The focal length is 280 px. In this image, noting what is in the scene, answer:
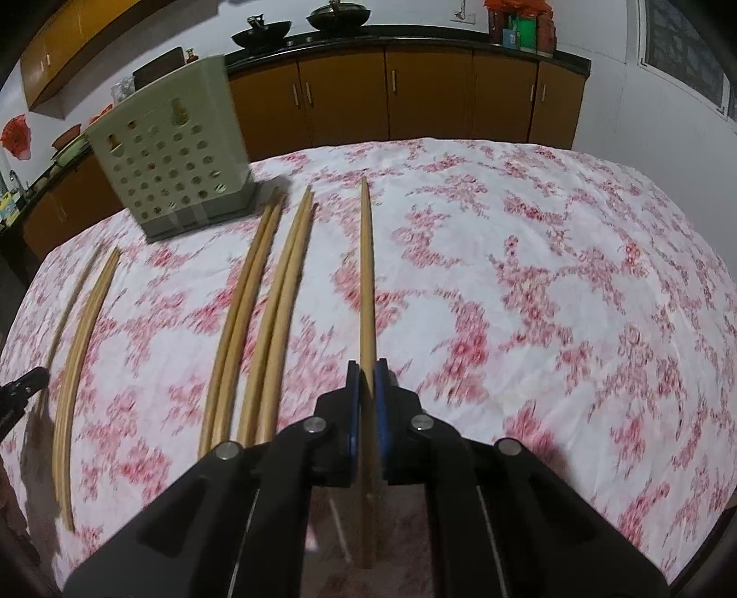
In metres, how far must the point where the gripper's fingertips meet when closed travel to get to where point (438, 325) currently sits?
0.047

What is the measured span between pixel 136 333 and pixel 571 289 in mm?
309

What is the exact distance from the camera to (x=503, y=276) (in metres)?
0.165

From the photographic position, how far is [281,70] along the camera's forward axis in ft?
2.918

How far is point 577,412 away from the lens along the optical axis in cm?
10.6

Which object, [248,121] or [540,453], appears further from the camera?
[248,121]

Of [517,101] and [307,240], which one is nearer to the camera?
[307,240]

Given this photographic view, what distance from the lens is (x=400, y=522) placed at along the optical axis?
9.0cm

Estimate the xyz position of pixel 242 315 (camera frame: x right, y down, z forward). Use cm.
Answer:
(-7.3, 0.9, 15.6)

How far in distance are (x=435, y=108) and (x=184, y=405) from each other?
1.459 m

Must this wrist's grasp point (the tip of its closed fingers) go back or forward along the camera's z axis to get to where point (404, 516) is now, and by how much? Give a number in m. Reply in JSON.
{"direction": "back", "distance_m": 0.038}

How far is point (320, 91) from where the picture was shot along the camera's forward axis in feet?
3.287

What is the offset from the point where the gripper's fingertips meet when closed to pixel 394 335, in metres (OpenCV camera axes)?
(0.013, -0.018, 0.017)

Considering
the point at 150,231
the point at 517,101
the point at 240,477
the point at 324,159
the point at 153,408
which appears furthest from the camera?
the point at 517,101

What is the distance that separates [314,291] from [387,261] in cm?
5.0

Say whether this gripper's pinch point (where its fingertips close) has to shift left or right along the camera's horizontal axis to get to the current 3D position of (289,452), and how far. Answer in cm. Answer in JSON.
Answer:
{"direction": "left", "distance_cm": 2.1}

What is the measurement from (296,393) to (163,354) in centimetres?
9.9

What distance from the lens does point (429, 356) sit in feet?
0.448

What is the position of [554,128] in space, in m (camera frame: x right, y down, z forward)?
(1.093, -0.998, 1.144)

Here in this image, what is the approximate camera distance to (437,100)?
3.524 ft

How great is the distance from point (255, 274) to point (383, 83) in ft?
4.184

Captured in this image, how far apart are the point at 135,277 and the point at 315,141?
126.0 cm

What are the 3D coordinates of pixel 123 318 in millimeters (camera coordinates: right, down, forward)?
(-199, 15, 168)

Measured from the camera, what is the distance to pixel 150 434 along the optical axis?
0.371 feet

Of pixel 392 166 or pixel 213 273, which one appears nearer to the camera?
pixel 213 273

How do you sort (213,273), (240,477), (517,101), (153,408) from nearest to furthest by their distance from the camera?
(240,477) < (153,408) < (213,273) < (517,101)

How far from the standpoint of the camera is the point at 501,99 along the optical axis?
1.045 m
